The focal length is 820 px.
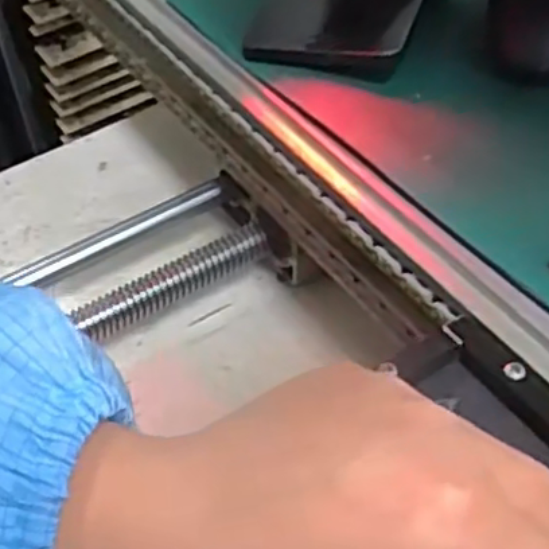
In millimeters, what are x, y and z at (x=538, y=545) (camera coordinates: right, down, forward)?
(59, 61, 184)

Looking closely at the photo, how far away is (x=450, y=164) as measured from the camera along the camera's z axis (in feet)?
1.199

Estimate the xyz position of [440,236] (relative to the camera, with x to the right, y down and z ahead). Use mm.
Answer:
(66, -15, 337)

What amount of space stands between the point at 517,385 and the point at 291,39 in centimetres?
21.3

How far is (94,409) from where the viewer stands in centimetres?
21.4

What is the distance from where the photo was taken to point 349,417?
0.651 ft

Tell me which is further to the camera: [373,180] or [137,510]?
[373,180]

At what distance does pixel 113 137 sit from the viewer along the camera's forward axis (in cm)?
57.7

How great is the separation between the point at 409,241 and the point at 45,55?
517mm

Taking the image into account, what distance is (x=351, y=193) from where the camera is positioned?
35.9 cm

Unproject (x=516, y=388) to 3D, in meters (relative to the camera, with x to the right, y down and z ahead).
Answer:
(0.084, 0.040, 0.288)

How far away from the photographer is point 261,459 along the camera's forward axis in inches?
7.78

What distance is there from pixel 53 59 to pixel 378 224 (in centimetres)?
49.9

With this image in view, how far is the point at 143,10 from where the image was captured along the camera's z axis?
0.470 metres

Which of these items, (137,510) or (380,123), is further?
(380,123)

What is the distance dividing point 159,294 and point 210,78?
0.114 metres

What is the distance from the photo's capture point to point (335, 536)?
179 mm

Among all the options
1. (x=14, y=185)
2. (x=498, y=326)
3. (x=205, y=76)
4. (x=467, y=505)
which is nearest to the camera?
(x=467, y=505)

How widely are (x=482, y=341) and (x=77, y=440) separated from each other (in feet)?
0.526

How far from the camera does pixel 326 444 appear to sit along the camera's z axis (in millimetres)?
194

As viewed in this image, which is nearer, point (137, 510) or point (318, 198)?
point (137, 510)

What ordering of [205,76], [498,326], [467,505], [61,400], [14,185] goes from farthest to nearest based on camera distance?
[14,185]
[205,76]
[498,326]
[61,400]
[467,505]
